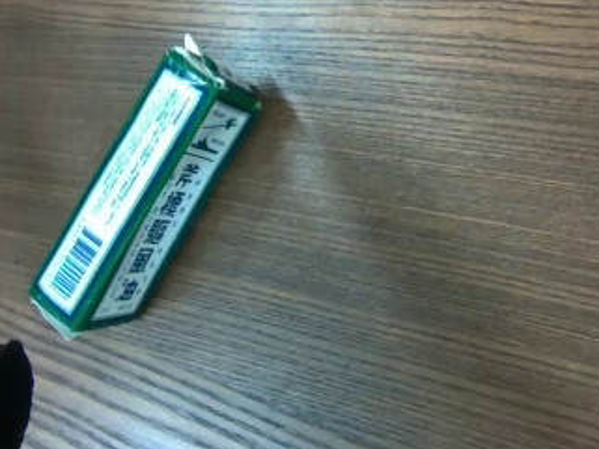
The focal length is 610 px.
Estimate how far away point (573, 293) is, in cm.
16.7
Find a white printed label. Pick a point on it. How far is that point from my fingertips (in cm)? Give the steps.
Where the fingertips would meet: at (319, 376), depth ≈ 9.5 cm
White printed label: at (221, 129), depth ≈ 20.4 cm
Ahead = object depth - fingertip depth = 20.4 - 9.5 = 10.9 cm
Right of the fingertips ≈ -3.3 cm
Down from the fingertips ≈ -4.3 cm
Straight-line distance = sqrt(ahead^2 + right^2 + down^2) = sqrt(10.9^2 + (-3.3)^2 + (-4.3)^2) = 12.2 cm
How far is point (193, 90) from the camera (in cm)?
18.8
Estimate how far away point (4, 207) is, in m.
0.26
